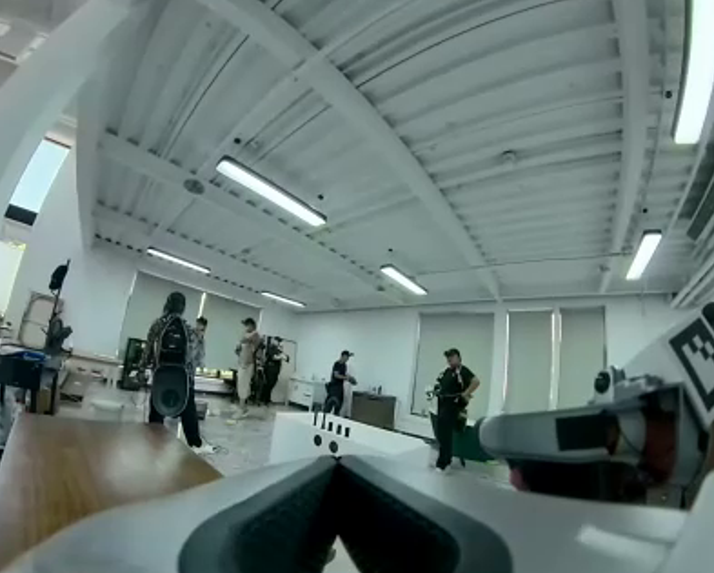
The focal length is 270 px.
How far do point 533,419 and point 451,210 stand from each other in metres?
2.908

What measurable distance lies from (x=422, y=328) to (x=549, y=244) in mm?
2787

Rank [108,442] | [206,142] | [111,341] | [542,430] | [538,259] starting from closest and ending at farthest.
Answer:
[542,430], [108,442], [206,142], [538,259], [111,341]

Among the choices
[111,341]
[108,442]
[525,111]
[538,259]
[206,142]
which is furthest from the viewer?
[111,341]

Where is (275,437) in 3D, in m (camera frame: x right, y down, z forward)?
(-0.845, 1.587, 2.546)

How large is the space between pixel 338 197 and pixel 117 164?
8.720 feet

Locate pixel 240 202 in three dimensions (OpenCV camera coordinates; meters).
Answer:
(-1.321, -0.992, 2.971)

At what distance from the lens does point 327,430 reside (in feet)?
7.436

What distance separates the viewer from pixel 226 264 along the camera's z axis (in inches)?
184.69

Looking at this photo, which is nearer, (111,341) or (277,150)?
(277,150)

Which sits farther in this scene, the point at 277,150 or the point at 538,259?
the point at 538,259

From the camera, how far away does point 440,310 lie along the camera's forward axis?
5.149 m

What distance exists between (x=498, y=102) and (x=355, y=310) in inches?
190.04

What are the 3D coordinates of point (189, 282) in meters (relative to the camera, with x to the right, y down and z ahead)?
(-3.287, -0.128, 4.865)

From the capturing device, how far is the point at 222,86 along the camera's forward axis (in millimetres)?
1694

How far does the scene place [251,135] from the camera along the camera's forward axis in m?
2.118

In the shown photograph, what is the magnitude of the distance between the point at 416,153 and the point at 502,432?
2417 mm

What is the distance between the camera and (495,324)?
452.4 cm

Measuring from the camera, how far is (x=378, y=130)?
1.842m

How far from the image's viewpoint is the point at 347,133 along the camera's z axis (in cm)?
210.7

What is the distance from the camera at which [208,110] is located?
1885mm

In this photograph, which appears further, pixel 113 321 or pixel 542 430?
pixel 113 321

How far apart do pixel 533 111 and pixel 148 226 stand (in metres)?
4.960
